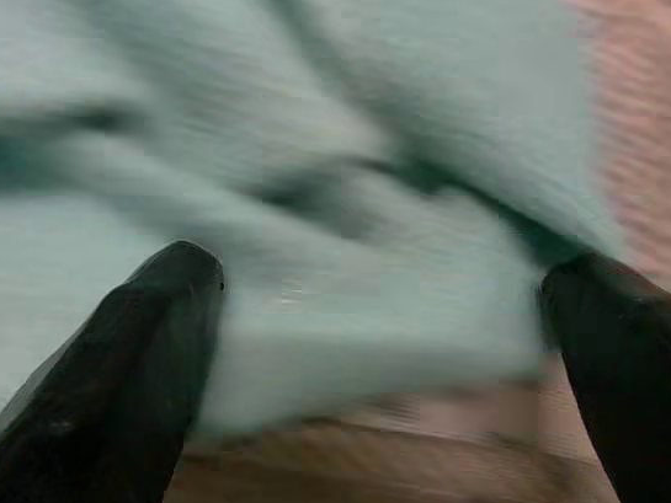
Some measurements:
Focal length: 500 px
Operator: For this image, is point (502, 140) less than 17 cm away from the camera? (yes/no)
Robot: yes
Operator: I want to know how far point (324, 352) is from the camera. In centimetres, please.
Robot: 8.8 cm
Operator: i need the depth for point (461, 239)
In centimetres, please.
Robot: 9.4 cm
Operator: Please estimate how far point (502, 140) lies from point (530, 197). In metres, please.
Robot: 0.012 m
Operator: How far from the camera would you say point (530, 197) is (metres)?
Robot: 0.091 m
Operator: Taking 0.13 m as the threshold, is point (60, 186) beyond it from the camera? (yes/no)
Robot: no
